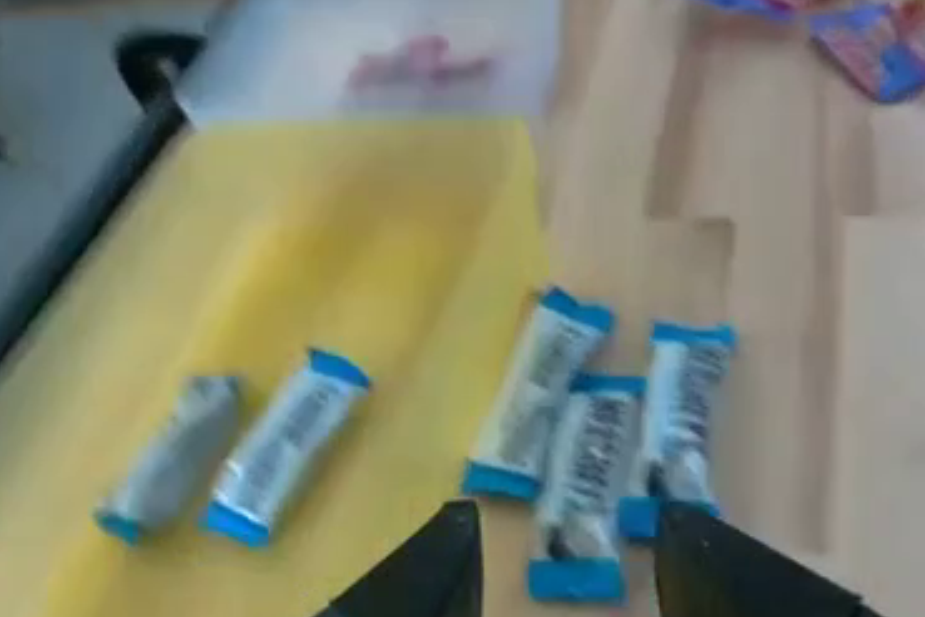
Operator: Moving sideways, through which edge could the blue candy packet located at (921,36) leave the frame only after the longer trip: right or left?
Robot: left
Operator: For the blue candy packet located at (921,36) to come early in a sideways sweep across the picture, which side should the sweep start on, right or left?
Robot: right
